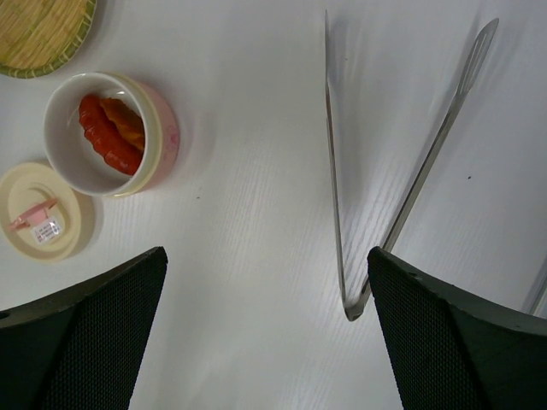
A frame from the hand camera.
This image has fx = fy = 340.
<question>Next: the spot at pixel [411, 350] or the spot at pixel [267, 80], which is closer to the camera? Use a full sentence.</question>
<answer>Checking the spot at pixel [411, 350] against the spot at pixel [267, 80], the one with less depth is the spot at pixel [411, 350].</answer>
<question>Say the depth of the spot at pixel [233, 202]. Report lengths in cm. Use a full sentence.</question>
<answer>The range from the camera to the spot at pixel [233, 202] is 33.9 cm.</answer>
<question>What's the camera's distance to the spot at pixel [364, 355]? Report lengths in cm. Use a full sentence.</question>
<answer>The spot at pixel [364, 355] appears at a camera distance of 34.1 cm.</answer>
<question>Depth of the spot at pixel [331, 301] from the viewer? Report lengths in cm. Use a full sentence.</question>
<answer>From the viewpoint of this photo, the spot at pixel [331, 301] is 33.7 cm away.</answer>
